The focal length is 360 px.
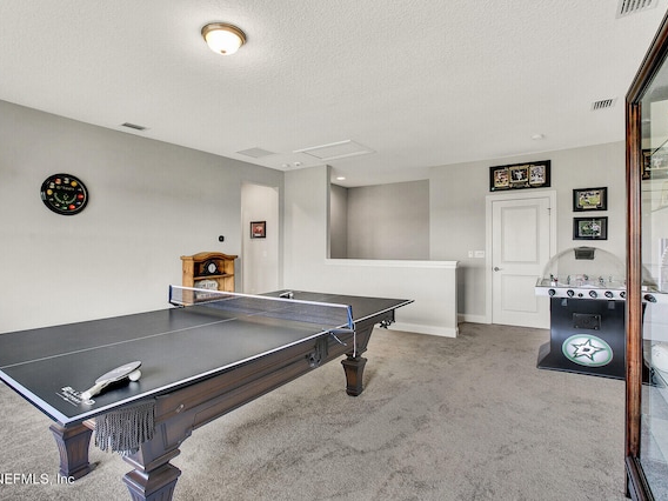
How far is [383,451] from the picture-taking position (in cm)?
222

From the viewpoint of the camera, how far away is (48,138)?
361 cm

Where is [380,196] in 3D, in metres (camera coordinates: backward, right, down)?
(-8.24, 1.04, -1.20)

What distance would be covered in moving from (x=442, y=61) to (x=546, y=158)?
3413mm

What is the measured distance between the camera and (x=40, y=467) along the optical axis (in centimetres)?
204

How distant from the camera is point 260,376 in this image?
5.80 ft

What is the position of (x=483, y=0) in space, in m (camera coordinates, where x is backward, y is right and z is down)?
(-2.05, 0.83, -1.39)

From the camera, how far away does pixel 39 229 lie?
3.56 m

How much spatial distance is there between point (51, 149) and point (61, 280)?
4.40 feet

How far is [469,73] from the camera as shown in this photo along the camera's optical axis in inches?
113

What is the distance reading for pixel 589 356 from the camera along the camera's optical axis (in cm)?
359

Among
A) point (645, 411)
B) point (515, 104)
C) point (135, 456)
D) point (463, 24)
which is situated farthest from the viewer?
point (515, 104)

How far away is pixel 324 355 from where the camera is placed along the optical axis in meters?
2.22

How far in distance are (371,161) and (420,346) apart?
2.98m

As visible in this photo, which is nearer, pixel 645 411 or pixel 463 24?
pixel 645 411

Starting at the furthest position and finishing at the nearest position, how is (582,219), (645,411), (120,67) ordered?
(582,219) → (120,67) → (645,411)

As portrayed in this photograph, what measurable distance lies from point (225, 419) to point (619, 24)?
143 inches

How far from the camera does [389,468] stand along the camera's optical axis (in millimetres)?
2049

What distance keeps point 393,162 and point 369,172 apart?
877 millimetres

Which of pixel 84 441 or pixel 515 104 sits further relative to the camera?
pixel 515 104

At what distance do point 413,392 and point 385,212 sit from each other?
5.50m

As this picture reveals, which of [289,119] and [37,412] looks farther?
[289,119]

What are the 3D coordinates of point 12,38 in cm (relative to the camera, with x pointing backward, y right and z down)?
(-231, -209, -138)
